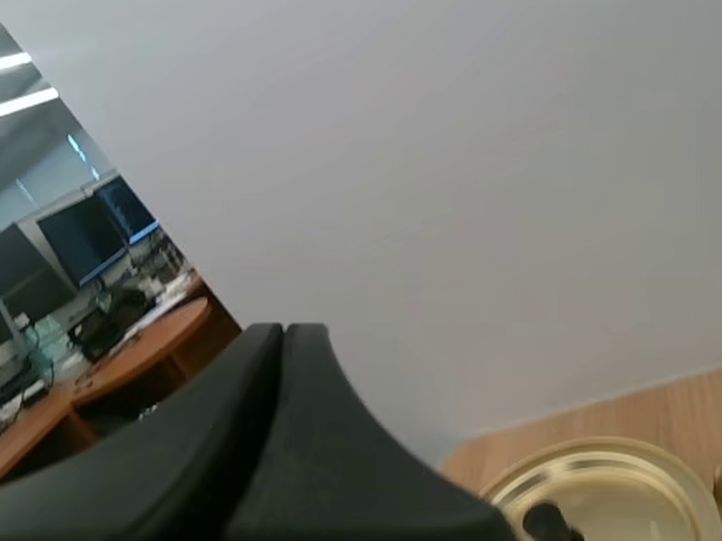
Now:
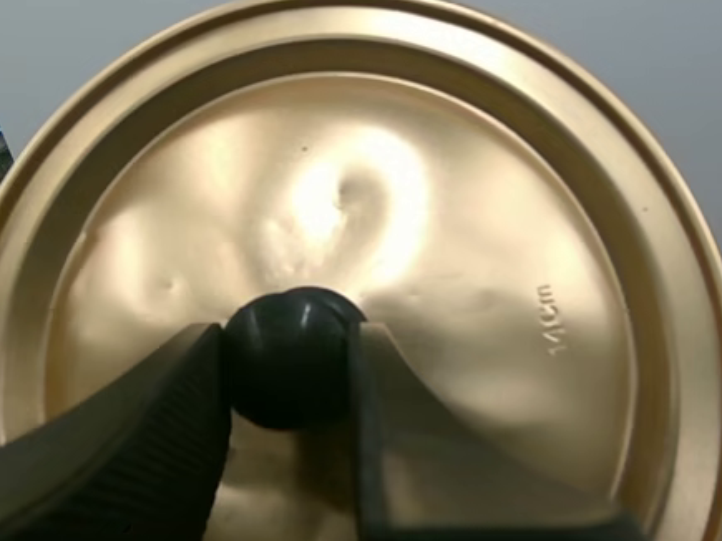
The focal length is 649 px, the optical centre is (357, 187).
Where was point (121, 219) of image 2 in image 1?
out of view
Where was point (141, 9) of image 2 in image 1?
out of view
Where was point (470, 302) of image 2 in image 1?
out of view
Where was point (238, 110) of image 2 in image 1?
out of view
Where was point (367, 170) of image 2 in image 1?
out of view
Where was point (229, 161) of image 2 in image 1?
out of view
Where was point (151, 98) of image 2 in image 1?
out of view
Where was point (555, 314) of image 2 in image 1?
out of view
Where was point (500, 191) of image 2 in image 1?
out of view
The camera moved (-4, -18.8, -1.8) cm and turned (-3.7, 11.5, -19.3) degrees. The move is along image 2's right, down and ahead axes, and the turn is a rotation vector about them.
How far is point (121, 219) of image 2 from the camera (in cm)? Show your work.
Match in image 1: out of view, so can't triangulate
Depth ≈ 15.1 cm
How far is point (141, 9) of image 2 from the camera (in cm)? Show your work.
Match in image 1: out of view, so can't triangulate
Depth ≈ 47.1 cm
